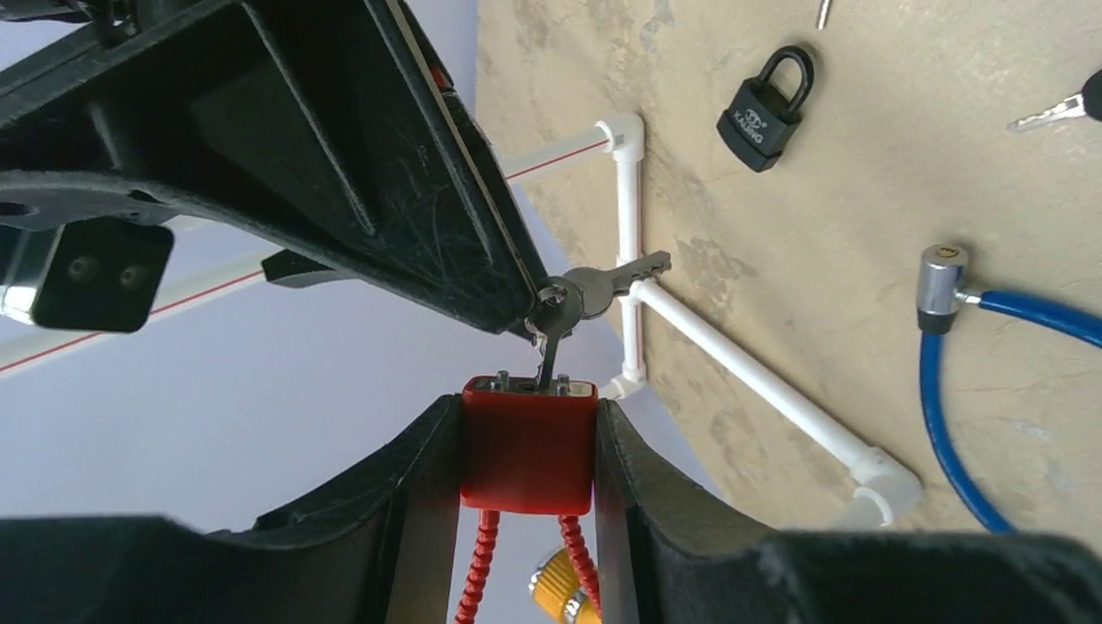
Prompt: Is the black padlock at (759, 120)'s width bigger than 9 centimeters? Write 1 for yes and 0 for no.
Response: 0

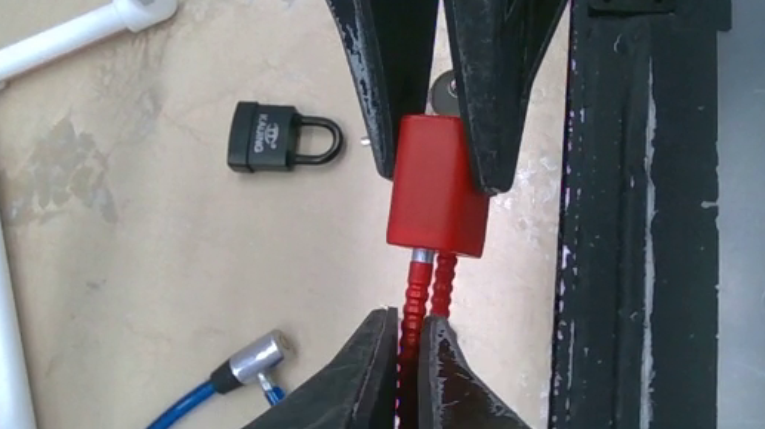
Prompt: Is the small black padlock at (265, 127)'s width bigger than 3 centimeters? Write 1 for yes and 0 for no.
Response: 1

